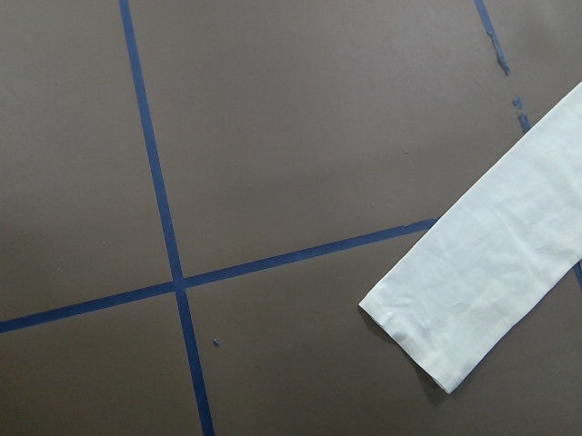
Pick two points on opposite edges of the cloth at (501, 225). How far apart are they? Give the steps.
Physical size ≈ 12.8 cm
Opposite edges: (467, 192), (558, 280)
Size in the image = √((558 - 467)² + (280 - 192)²) = 127 px
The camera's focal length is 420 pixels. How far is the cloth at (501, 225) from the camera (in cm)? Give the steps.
Depth = focal length · physical size / size in the image = 420 · 12.8 / 127 = 42.3 cm
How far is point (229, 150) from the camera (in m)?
0.434
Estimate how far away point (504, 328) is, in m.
0.419
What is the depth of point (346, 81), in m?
0.461
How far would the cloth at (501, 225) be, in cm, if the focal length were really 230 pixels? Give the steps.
Depth = focal length · physical size / size in the image = 230 · 12.8 / 127 = 23.2 cm
